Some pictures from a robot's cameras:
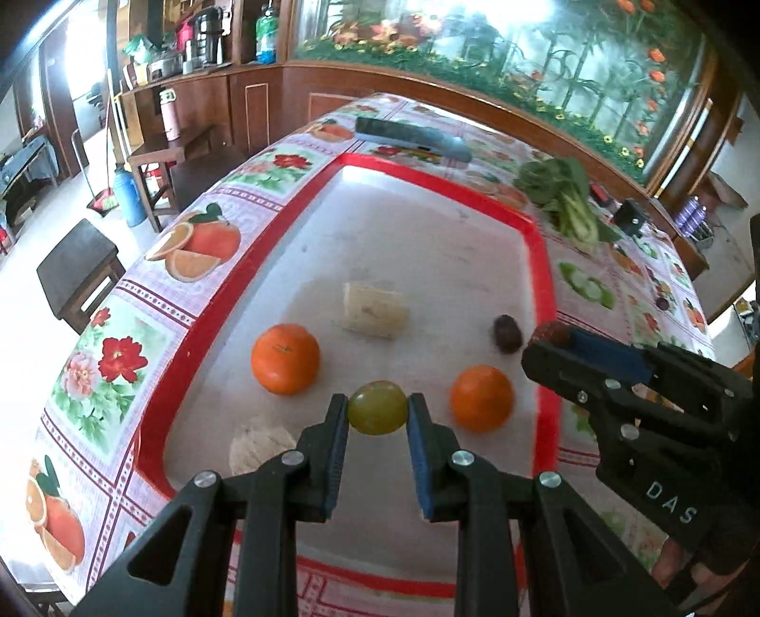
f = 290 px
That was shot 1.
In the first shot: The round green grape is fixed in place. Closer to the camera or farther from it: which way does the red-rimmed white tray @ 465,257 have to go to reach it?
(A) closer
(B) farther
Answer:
A
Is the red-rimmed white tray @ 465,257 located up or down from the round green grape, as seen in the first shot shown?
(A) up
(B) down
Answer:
A
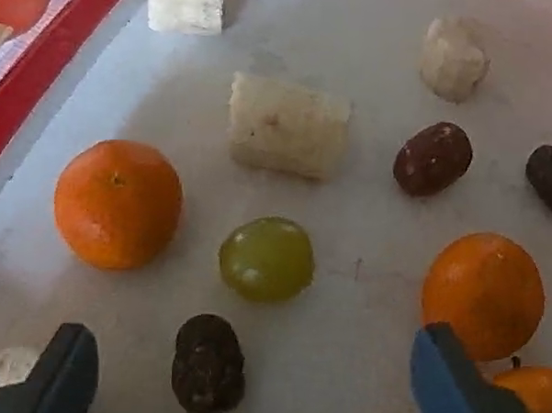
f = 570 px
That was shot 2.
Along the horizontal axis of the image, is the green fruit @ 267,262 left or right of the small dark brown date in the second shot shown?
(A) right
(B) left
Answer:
B
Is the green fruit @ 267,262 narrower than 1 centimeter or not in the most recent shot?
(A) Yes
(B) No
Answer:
B
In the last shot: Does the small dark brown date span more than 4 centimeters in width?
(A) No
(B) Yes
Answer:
A
